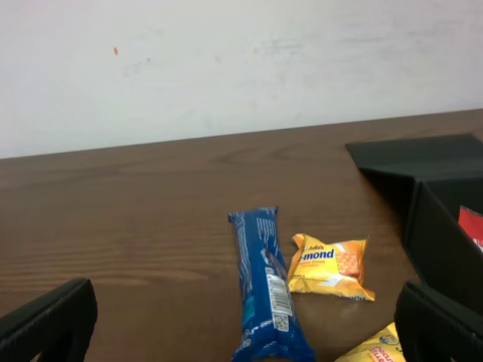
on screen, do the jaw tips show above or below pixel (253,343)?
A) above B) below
A
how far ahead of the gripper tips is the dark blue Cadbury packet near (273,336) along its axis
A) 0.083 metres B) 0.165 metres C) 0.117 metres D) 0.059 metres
A
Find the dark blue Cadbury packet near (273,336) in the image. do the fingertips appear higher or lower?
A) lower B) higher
B
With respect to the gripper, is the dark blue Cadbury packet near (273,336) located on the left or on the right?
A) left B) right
B
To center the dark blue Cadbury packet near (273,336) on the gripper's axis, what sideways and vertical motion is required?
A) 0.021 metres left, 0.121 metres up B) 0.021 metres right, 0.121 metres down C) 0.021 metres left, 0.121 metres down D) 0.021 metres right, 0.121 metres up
B
